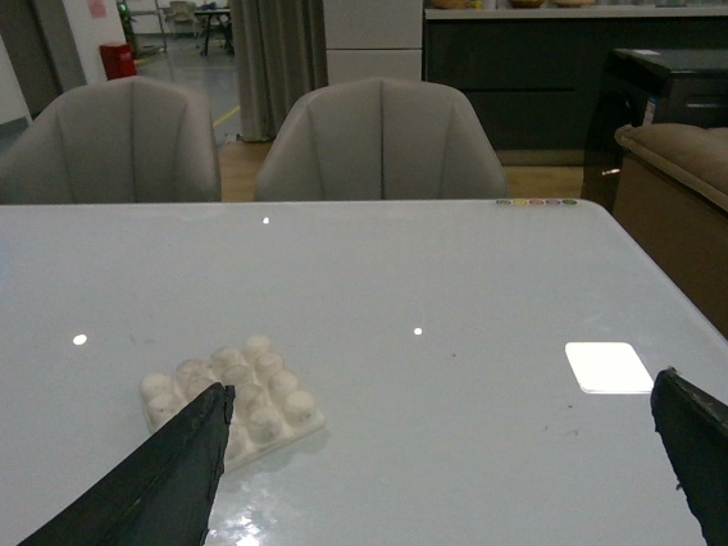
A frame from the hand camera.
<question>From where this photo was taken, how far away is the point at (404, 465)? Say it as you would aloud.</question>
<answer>Forty-one centimetres</answer>
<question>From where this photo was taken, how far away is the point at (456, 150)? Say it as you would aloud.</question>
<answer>Ninety-nine centimetres</answer>
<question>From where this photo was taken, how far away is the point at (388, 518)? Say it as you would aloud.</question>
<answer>Thirty-seven centimetres</answer>
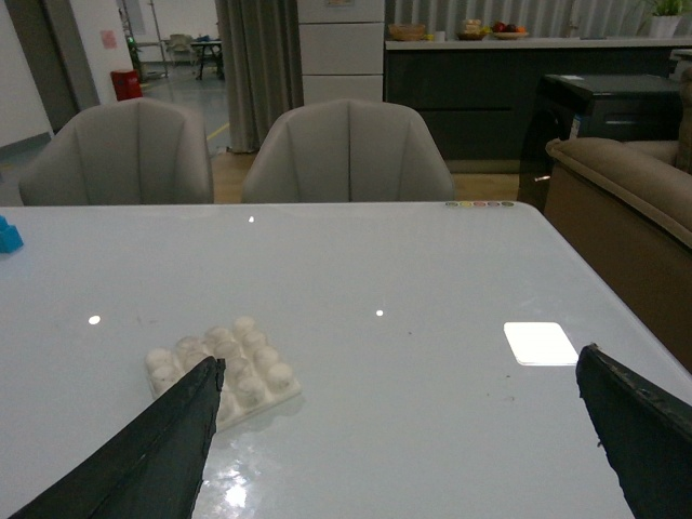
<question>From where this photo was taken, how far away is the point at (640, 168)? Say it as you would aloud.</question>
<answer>One hundred twenty-five centimetres</answer>
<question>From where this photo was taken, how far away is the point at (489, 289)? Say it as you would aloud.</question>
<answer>Sixty-one centimetres</answer>
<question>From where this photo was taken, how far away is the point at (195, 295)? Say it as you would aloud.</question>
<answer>Sixty-one centimetres</answer>
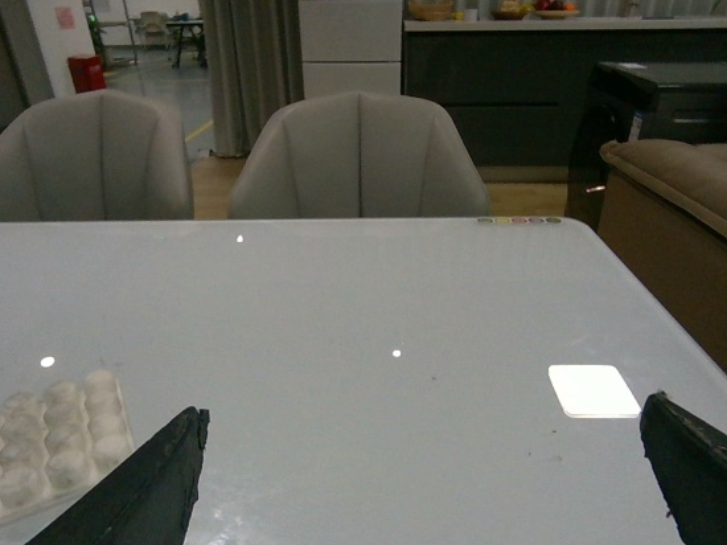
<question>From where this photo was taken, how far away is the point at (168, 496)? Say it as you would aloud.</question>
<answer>Eight centimetres</answer>
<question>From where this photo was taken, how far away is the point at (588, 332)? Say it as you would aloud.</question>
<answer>Sixty centimetres</answer>
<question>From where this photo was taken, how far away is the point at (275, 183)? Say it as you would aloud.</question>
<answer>Ninety-eight centimetres</answer>
